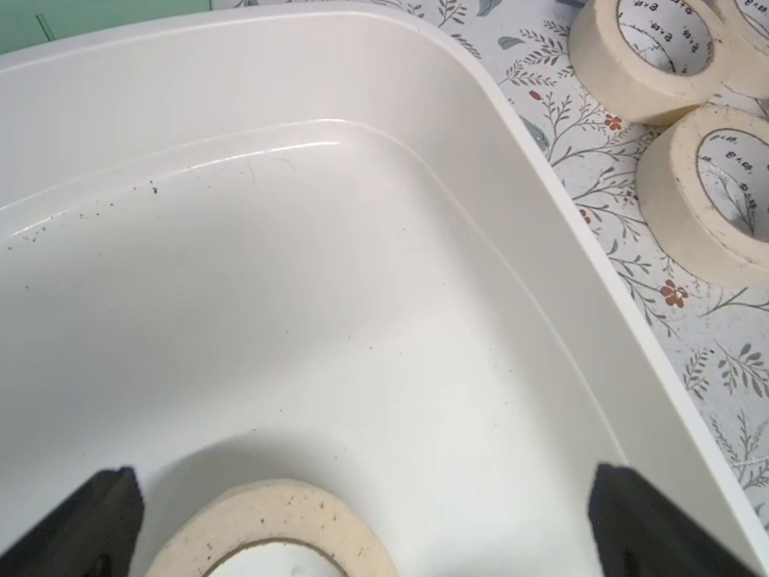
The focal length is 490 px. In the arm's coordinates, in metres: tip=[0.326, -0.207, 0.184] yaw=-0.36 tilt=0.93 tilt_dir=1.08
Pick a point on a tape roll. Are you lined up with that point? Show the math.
Tape roll: pixel (275, 511)
Where the gripper would land, going straight down: (307, 480)
Error right in the picture: about -0.013 m
Error up in the picture: about -0.010 m
Picture right, in the arm's axes = (cos(yaw), sin(yaw)) = (cos(-0.36), sin(-0.36)) = (0.936, -0.352)
Picture up, in the arm's axes = (-sin(yaw), cos(yaw)) = (0.352, 0.936)
Move = error right * picture right + error up * picture up = -0.013 * (0.936, -0.352) + (-0.010) * (0.352, 0.936) = (-0.016, -0.005) m
Goal = tip + move = (0.326, -0.207) + (-0.016, -0.005) = (0.310, -0.212) m
Length of the move = sqrt((-0.016)^2 + (-0.005)^2) = 0.017 m
Lined up (within 0.02 m)? 0.017 < 0.02, so yes
